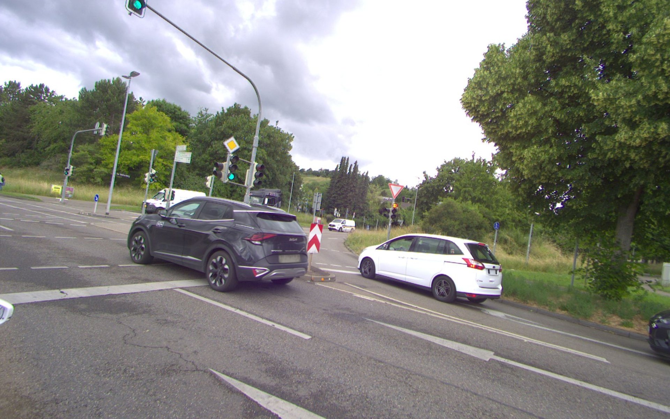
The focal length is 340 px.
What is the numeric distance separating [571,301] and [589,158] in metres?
3.82

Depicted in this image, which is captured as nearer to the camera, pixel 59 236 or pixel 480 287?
pixel 480 287

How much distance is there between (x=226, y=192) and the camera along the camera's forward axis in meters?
55.1

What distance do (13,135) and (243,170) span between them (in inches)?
1388

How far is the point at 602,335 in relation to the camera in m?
7.77

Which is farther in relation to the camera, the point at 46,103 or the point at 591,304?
the point at 46,103

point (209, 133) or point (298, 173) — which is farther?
point (298, 173)

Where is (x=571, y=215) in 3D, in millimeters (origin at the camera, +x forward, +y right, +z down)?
(11377, 7772, -97)

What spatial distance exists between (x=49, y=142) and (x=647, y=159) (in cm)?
7187

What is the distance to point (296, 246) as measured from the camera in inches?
239

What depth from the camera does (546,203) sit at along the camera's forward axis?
11.9 m

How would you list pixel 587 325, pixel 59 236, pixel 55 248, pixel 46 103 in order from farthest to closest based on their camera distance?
1. pixel 46 103
2. pixel 59 236
3. pixel 587 325
4. pixel 55 248

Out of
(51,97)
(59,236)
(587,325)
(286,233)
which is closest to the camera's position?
(286,233)

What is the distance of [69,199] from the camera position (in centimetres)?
3276

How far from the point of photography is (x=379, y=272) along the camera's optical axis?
10457 millimetres

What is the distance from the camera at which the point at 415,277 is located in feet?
30.9

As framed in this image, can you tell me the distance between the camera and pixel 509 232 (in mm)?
29018

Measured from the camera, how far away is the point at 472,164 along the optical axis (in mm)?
36148

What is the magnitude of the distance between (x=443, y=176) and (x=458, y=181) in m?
8.14

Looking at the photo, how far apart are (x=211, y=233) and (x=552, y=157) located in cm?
915

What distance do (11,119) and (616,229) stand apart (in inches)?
2911

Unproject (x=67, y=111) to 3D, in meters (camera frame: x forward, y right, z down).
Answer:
(48.78, -38.11, -14.64)

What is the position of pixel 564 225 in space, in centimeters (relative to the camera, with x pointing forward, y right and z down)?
(1132, 748, 21)
